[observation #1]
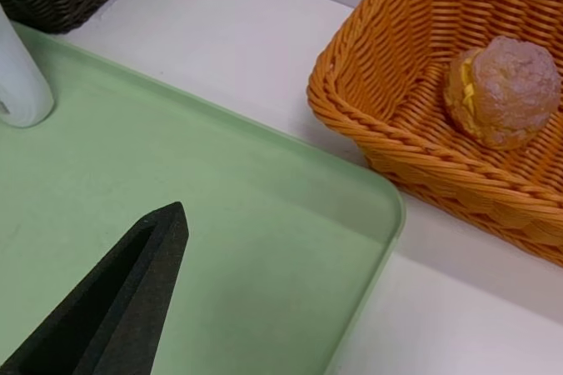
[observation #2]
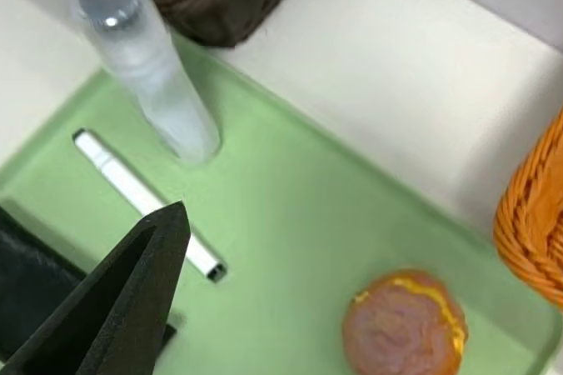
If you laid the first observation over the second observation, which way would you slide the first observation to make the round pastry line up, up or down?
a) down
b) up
a

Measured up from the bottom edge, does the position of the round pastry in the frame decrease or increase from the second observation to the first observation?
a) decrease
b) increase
b

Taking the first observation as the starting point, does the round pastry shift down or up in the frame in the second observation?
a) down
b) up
a

